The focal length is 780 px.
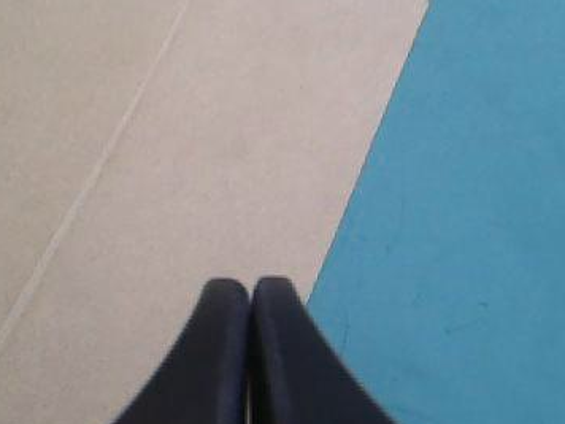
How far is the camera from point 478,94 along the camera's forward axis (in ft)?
1.172

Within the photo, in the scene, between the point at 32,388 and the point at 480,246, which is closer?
the point at 32,388

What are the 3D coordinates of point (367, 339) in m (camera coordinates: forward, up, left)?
(0.319, -0.049, -0.033)

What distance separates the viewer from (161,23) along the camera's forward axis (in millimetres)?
337

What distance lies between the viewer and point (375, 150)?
1.119 ft

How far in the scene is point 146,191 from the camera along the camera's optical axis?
317mm

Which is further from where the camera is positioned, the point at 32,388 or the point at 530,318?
the point at 530,318

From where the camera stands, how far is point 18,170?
309 millimetres

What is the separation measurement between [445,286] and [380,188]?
0.156 feet

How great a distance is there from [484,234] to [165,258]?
0.134 m

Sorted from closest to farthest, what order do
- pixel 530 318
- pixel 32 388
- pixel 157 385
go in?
pixel 157 385
pixel 32 388
pixel 530 318

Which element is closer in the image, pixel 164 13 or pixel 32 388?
pixel 32 388

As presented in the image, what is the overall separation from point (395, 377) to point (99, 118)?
15.8 cm

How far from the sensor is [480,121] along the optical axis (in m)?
0.354

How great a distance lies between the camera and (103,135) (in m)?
0.319

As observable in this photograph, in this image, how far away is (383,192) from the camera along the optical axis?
0.337 meters

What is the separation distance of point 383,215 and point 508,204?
56mm

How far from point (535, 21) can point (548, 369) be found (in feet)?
0.520

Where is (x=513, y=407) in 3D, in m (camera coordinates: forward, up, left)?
(0.323, -0.075, -0.089)

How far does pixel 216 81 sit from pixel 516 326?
15.9 centimetres

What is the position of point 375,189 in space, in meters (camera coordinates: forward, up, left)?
(0.336, 0.010, -0.039)

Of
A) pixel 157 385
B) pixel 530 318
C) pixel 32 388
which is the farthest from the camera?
pixel 530 318

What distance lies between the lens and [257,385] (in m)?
0.101
